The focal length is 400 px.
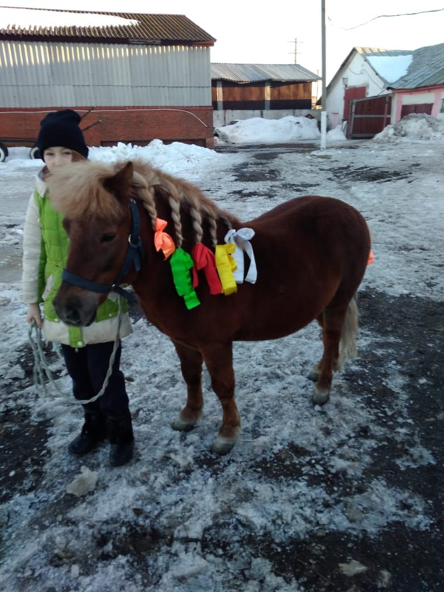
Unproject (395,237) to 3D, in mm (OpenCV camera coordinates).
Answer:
(2658, -903, 6066)

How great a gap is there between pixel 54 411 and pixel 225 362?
1.36 m

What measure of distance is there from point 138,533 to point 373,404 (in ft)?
5.69

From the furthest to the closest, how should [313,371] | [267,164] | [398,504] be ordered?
[267,164] → [313,371] → [398,504]

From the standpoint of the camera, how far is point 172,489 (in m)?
2.15

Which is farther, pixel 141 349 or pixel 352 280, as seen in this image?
pixel 141 349

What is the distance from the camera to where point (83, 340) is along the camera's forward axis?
202cm

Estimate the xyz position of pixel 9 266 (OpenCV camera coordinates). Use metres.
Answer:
(-2.76, -0.39, 5.15)

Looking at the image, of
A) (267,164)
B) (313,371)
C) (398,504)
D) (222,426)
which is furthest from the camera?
(267,164)

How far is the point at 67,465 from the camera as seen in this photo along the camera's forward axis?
7.55ft

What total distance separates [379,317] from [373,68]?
2620 centimetres

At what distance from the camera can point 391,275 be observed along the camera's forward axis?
188 inches

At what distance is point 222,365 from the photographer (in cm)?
222

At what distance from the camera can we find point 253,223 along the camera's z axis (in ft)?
8.42

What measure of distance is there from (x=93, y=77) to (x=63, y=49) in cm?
142

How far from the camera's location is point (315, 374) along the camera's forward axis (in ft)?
10.0

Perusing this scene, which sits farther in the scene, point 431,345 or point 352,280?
point 431,345

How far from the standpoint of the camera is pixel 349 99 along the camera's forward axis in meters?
28.2

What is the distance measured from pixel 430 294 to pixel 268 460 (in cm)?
296

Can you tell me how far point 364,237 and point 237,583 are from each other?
2116 mm

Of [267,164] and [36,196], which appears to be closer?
[36,196]

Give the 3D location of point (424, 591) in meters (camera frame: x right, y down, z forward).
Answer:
(0.84, 1.22, 1.63)

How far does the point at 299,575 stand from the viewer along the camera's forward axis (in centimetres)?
171
